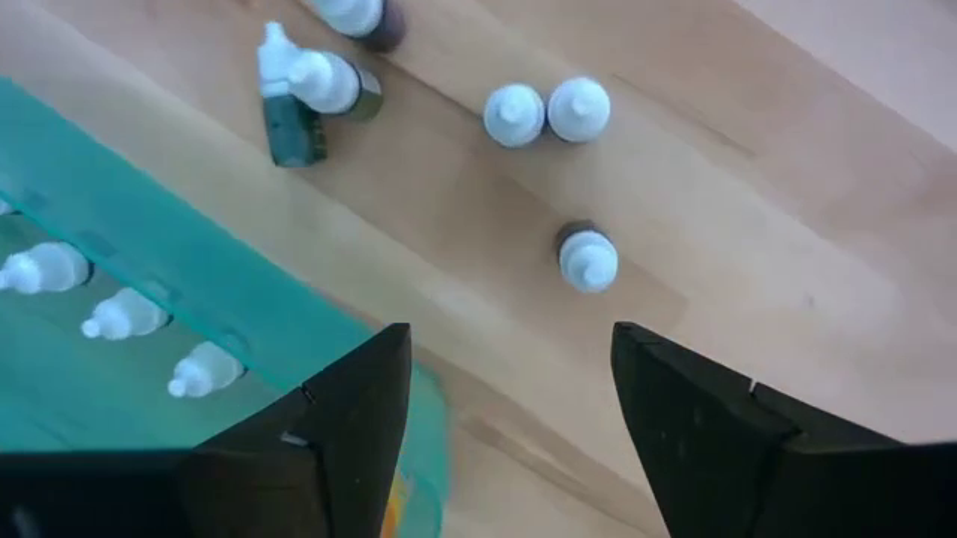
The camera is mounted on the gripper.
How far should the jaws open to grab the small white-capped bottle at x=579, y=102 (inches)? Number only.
0.7

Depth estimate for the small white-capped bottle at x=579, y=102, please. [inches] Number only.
5.1

